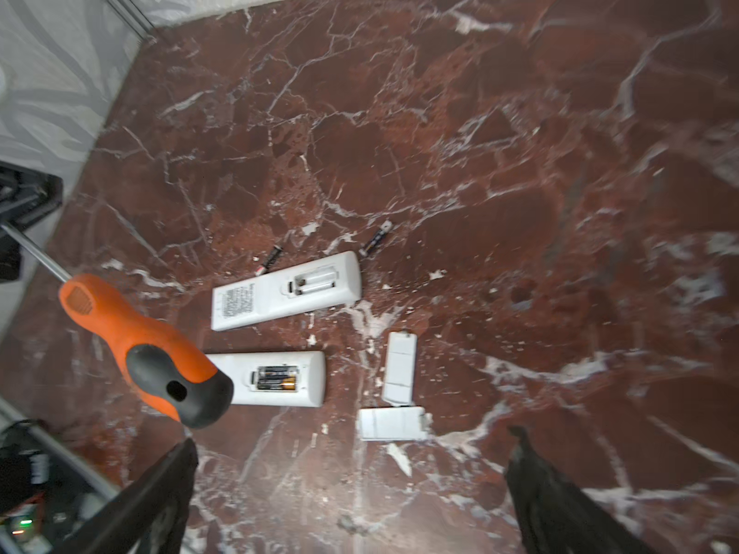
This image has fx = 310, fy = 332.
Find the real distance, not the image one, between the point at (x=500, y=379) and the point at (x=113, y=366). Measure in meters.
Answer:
Straight line: 0.478m.
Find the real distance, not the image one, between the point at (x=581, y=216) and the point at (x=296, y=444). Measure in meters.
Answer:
Straight line: 0.327m.
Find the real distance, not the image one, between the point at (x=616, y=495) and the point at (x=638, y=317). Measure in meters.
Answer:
Straight line: 0.121m.
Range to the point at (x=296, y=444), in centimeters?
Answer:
Looks like 30.1cm.
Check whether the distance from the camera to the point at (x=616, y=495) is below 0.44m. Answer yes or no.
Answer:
Yes
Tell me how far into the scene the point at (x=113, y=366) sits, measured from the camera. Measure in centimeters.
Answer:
About 40.0cm.
